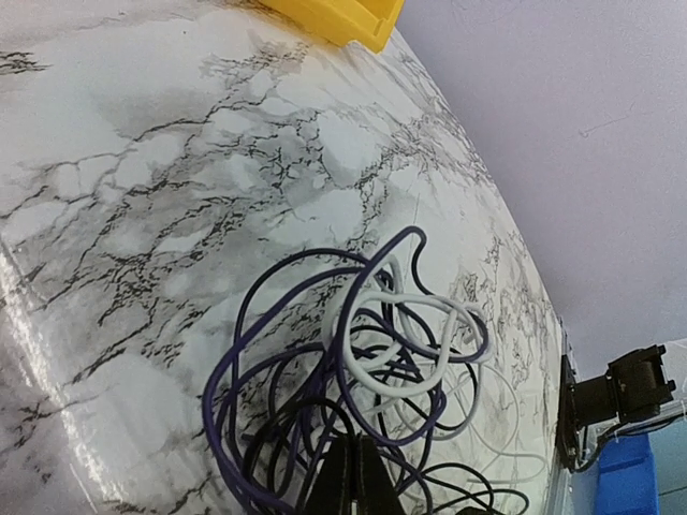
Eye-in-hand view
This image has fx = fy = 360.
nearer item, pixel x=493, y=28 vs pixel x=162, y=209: pixel x=162, y=209
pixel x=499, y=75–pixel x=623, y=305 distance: 45.4 centimeters
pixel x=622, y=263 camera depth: 50.0 centimeters
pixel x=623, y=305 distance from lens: 51.5 centimeters
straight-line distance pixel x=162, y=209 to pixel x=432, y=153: 28.1 centimeters
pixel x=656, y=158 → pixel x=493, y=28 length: 34.9 centimeters
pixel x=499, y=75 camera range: 51.9 centimeters
